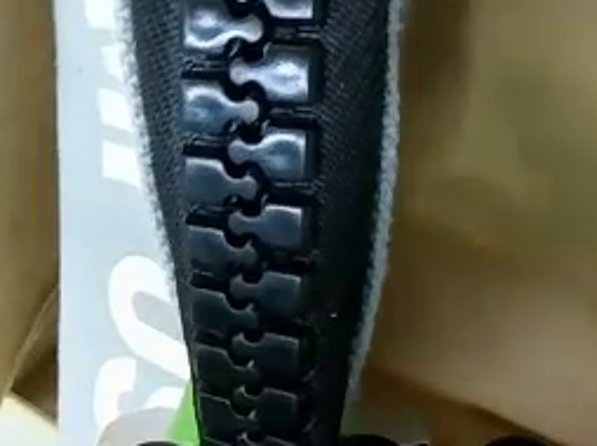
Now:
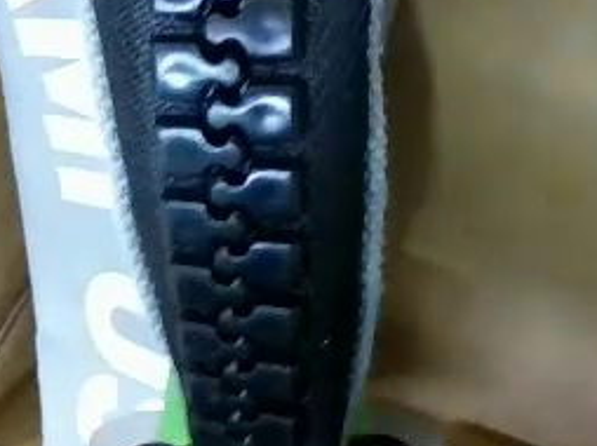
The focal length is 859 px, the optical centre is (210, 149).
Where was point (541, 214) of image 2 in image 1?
[562, 196]
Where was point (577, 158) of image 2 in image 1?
[595, 144]
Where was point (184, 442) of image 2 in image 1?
on the gripper
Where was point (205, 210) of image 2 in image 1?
moved
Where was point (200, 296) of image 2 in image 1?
on the gripper
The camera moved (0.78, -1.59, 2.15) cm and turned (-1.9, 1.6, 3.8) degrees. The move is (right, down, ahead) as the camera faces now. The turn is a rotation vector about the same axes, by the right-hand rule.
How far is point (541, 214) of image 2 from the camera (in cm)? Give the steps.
Same point in image 1: (562, 196)
Lens distortion: too large to triangulate
Estimated depth: about 19.1 cm
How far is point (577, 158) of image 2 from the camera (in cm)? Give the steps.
Same point in image 1: (595, 144)
Lens distortion: too large to triangulate
Estimated depth: about 18.0 cm
